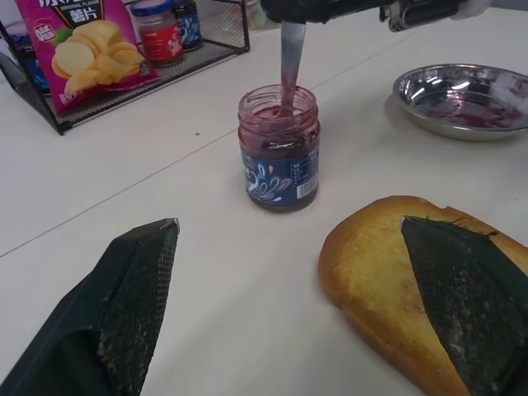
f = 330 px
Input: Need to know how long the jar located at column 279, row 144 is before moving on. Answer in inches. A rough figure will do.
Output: approx. 3in
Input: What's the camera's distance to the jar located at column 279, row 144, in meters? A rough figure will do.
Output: approx. 0.20m
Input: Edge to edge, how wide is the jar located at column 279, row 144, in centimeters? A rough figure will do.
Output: approx. 5cm
